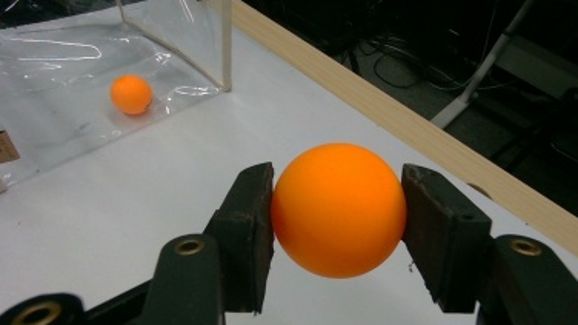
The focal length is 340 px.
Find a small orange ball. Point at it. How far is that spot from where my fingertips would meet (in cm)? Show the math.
Where the fingertips would meet: pixel (336, 189), depth ~ 11.2 cm
Small orange ball: pixel (129, 91), depth ~ 33.6 cm
Forward = object depth - fingertip depth = 33.6 - 11.2 = 22.4 cm
Right of the fingertips ~ -19.1 cm
Down from the fingertips ~ -8.6 cm
Total distance = sqrt(forward**2 + right**2 + down**2) = sqrt(22.4**2 + (-19.1)**2 + (-8.6)**2) = 30.7 cm
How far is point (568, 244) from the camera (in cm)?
38.5
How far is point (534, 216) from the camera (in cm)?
40.3
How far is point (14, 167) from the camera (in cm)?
29.5
